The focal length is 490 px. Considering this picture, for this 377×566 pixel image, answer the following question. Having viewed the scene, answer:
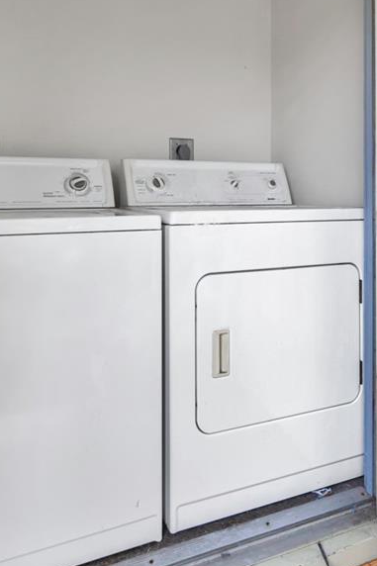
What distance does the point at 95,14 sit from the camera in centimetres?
190

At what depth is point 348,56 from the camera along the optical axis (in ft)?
5.64

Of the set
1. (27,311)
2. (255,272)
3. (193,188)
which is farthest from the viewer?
(193,188)

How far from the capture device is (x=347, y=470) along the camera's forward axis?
1687mm

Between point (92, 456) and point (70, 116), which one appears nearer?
point (92, 456)

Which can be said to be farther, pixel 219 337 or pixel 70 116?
pixel 70 116

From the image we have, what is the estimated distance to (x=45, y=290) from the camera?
122cm

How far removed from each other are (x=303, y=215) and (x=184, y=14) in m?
1.24

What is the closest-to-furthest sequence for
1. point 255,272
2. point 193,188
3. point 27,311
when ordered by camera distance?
point 27,311
point 255,272
point 193,188

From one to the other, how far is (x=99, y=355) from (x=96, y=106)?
117cm

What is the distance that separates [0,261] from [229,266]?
23.6 inches

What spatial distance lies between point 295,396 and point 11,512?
805 mm

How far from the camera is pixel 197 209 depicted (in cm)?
156

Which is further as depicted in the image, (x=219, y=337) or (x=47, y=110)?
(x=47, y=110)

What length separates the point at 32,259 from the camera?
119cm

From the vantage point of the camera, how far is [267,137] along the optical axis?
2.32m

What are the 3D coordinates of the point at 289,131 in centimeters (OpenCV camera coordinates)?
(48, -72, 216)

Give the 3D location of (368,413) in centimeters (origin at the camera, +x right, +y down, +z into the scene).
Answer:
(58, 39, 163)

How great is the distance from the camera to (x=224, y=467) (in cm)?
151

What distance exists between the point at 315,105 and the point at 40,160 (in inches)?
45.3

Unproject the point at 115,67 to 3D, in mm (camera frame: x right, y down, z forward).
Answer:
(-320, -942, 1985)

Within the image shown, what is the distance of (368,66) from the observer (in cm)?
138

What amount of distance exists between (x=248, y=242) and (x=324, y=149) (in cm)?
79
